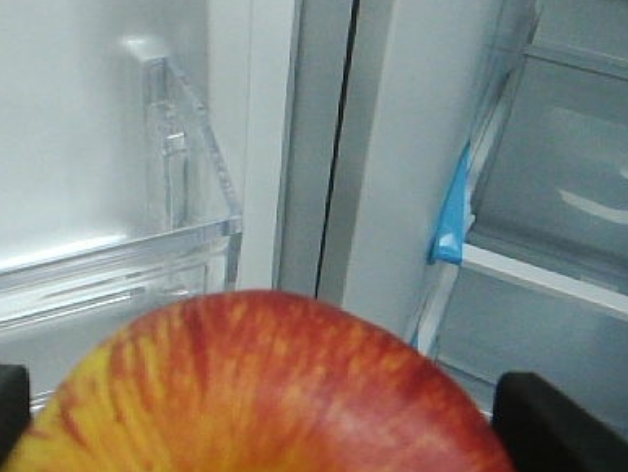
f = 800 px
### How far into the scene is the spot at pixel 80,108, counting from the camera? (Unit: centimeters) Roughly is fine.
about 27 centimeters

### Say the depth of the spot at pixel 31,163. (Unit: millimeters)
about 273 millimeters

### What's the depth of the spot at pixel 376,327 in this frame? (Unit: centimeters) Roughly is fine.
about 11 centimeters

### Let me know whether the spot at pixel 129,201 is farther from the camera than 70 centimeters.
no

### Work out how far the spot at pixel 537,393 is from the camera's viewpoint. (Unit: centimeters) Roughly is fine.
about 11 centimeters

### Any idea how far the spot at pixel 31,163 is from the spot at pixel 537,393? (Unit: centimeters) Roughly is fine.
about 21 centimeters

